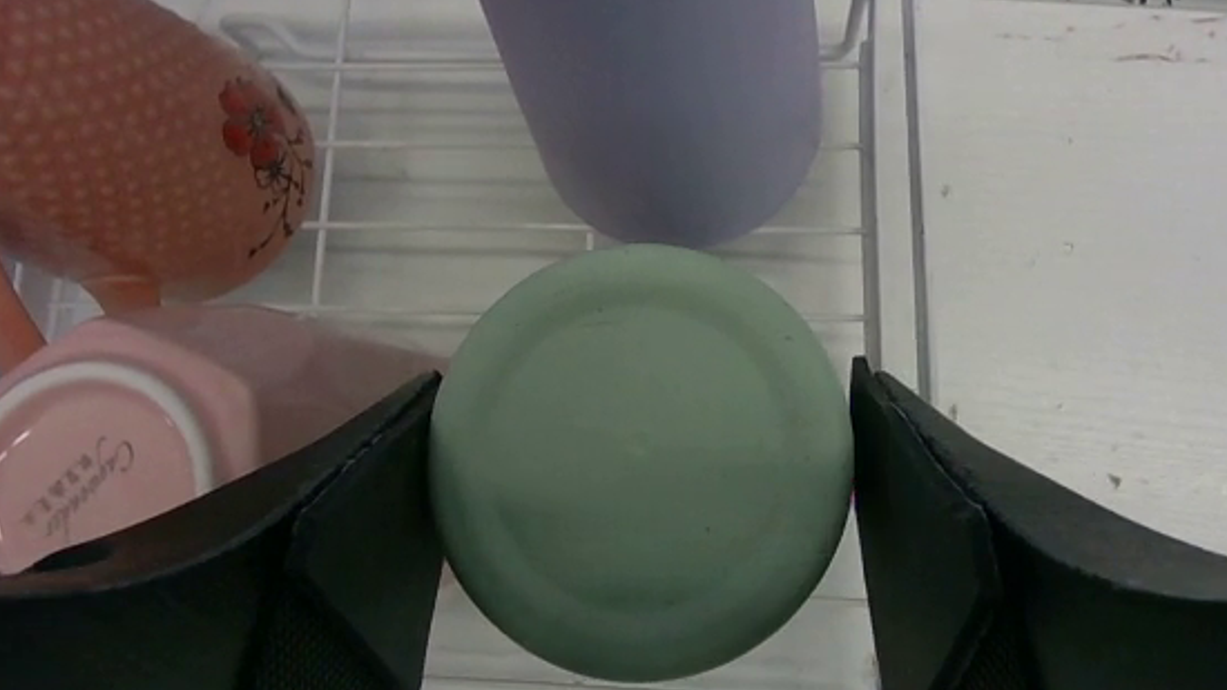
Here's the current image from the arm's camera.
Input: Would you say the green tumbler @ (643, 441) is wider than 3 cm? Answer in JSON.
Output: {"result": true}
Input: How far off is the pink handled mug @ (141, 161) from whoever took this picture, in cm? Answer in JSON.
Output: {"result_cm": 20.4}
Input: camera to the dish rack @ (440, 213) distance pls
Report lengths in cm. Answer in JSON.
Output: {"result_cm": 31.1}
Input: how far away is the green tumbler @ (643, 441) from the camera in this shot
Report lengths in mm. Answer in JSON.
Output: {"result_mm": 120}
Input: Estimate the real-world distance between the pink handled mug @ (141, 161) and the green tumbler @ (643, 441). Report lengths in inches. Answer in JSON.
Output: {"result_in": 6.2}
